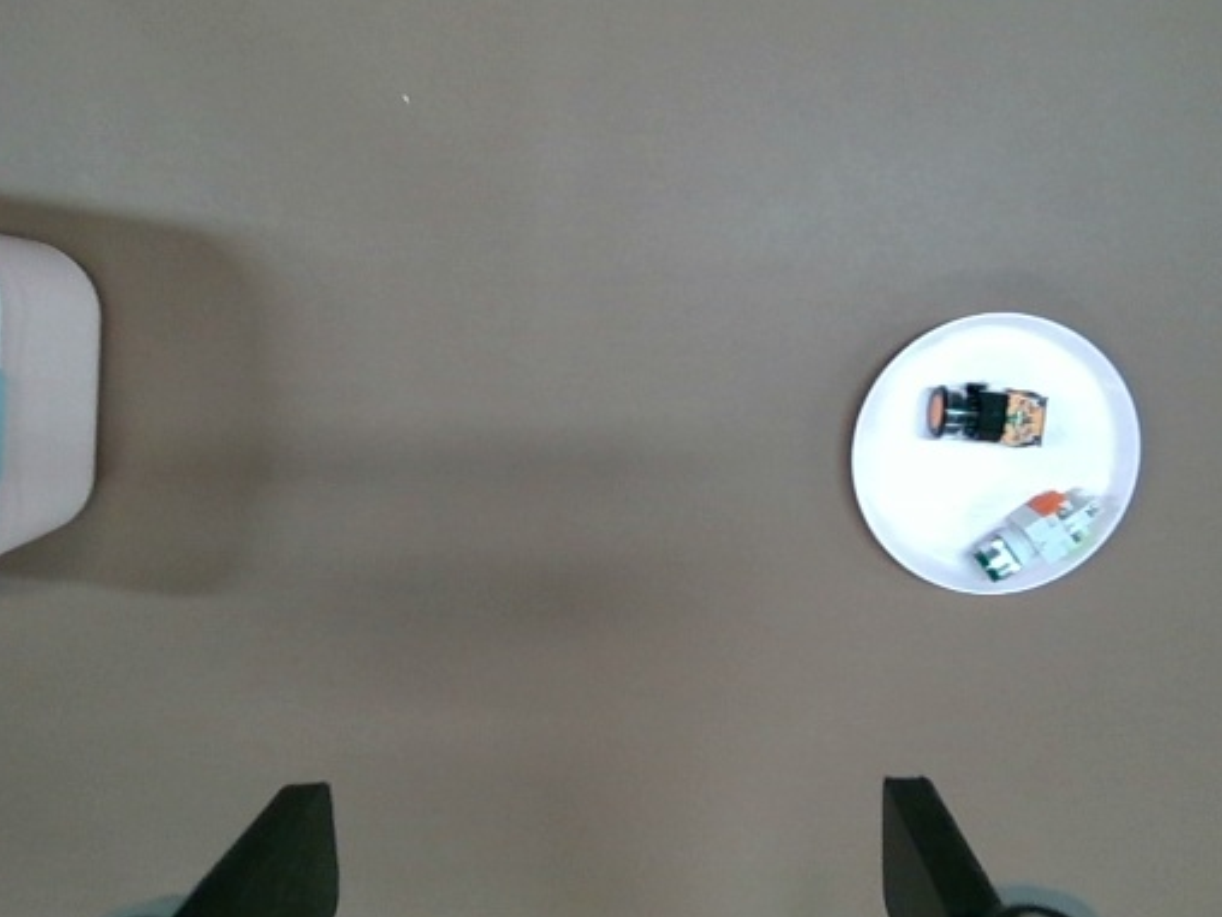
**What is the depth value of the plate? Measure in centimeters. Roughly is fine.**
The range from the camera to the plate is 62 cm.

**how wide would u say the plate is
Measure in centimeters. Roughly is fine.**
Width-wise, the plate comes in at 19 cm.

